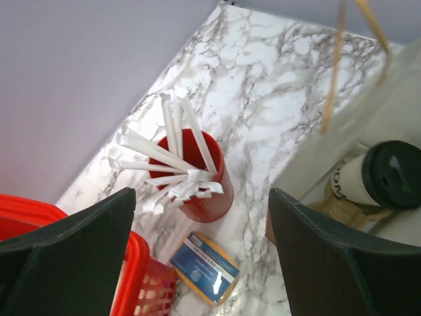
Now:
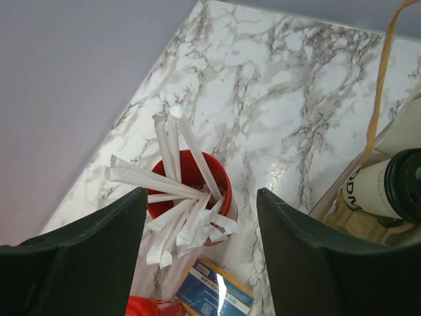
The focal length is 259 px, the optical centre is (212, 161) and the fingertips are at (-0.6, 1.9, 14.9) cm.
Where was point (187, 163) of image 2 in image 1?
[189, 142]
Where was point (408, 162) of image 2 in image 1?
[383, 154]
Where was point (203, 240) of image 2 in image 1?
[190, 196]
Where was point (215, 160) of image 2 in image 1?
[213, 140]
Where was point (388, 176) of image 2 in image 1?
[365, 165]
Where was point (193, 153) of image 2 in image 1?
[193, 132]
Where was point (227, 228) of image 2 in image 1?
[212, 187]
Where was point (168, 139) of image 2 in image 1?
[172, 117]
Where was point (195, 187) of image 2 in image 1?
[195, 165]
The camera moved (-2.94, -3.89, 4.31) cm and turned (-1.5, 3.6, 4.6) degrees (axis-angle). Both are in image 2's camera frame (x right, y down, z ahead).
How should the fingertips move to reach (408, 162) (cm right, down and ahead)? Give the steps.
Same point in image 1: (383, 154)
Lens distortion: small
Corrected for the turn = (383, 154) rotated by (1.5, -3.6, -4.6) degrees = (359, 135)
Shift in x = 359 − 408 = -49 px
Pixels from centre = 359 − 212 = 147 px
Depth = (focal length × move right − pixels from centre × move ahead) / shift = (259 × (-2.94) − 147 × 4.31) / (-49) = (-761.46 − 633.57) / (-49) = -1395.03 / (-49) = 28.5 cm
Right of the camera ≈ 21.9 cm
Down from the camera ≈ 0.1 cm
Offset = (right, down, depth) − fingertips = (21.9, 0.1, 28.5) − (-0.6, 1.9, 14.9) = (22.5, -1.8, 13.6) cm
Is that point where the fingertips would close? no
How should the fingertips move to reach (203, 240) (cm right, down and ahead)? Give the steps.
Same point in image 1: (190, 196)
Lens distortion: small
Corrected for the turn = (190, 196) rotated by (1.5, -3.6, -4.6) degrees = (176, 192)
Shift in y = 192 − 240 = -48 px
Pixels from centre = 192 − 161 = 31 px
Depth = (focal length × move down − pixels from centre × move ahead) / shift = (259 × (-3.89) − 31 × 4.31) / (-48) = (-1007.51 − 133.61) / (-48) = -1141.12 / (-48) = 23.8 cm
Right of the camera = (x − centre x) × depth / focal length = (203 − 212) × 23.8 / 259 = -0.8 cm
Down from the camera = (y − centre y) × depth / focal length = (240 − 161) × 23.8 / 259 = 7.3 cm
Offset = (right, down, depth) − fingertips = (-0.8, 7.3, 23.8) − (-0.6, 1.9, 14.9) = (-0.2, 5.4, 8.9) cm
Is that point where the fingertips would close? no
